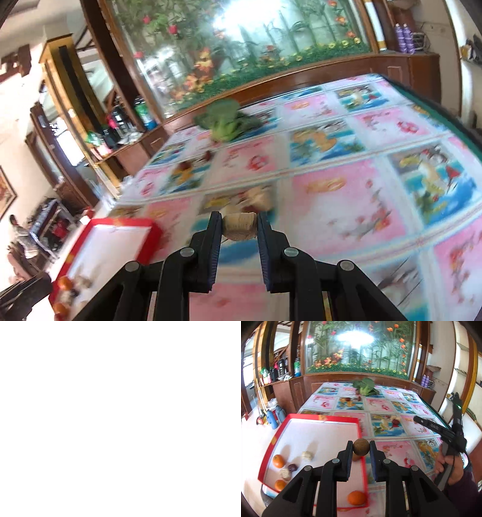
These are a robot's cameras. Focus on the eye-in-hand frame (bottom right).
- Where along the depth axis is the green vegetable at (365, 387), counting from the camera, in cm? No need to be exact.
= 50
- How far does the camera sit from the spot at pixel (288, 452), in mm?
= 185
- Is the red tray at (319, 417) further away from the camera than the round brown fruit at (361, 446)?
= yes
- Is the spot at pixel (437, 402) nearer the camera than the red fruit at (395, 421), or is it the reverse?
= red fruit at (395, 421)
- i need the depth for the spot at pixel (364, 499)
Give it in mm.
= 124
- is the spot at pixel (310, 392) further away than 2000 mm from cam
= no
